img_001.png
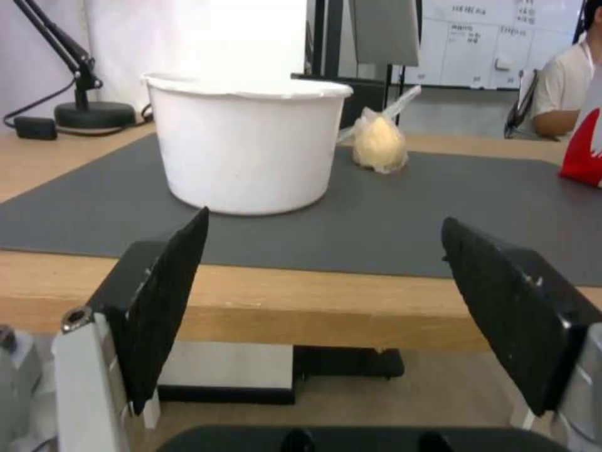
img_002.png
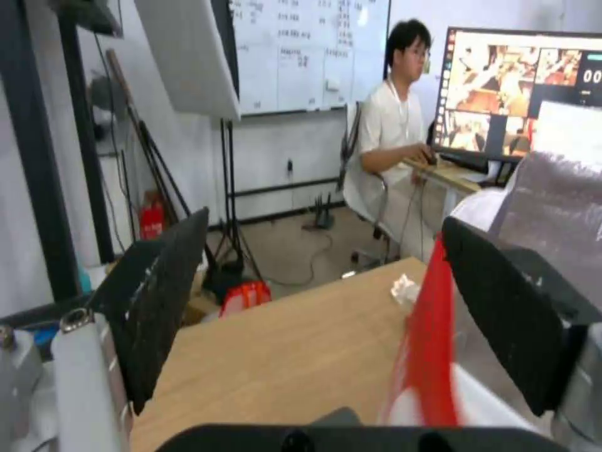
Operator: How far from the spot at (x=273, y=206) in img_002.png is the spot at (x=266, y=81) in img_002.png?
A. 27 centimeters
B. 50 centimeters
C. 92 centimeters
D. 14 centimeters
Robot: C.
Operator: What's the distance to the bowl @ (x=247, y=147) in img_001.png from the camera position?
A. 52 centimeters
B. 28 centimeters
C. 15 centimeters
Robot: B.
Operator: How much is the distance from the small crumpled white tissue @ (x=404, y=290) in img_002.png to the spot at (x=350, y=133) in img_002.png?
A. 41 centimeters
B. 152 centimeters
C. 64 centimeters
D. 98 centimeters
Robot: B.
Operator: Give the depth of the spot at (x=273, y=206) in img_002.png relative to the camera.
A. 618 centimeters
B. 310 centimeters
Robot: B.
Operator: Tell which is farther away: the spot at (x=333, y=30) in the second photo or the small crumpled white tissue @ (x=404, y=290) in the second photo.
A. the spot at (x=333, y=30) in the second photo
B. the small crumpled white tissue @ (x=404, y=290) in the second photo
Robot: A.
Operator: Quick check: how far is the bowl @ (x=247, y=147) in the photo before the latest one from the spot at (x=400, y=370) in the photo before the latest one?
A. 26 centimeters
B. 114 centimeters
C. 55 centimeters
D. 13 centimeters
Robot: B.
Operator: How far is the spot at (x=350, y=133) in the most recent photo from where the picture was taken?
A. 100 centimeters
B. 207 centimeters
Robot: B.
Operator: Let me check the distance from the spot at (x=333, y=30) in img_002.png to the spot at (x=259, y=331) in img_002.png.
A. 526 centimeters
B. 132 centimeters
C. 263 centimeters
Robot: C.
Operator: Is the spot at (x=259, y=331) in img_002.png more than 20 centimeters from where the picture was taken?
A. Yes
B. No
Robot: A.
